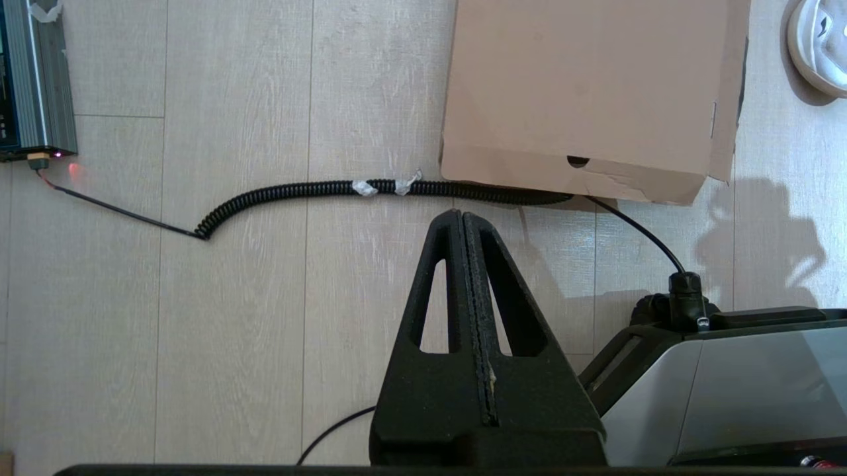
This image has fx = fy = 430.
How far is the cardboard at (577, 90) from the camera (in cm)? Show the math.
Actual size ≈ 35.0 cm
Edge pixels: (449, 79), (740, 104)
Size in pixels = √((740 − 449)² + (104 − 79)²) = 292 px
Distance = focal length × actual size / size in pixels = 430 × 35.0 / 292 = 51.5 cm
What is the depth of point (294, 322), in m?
0.61
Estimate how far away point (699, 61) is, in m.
0.49
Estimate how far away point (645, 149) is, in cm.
48.5
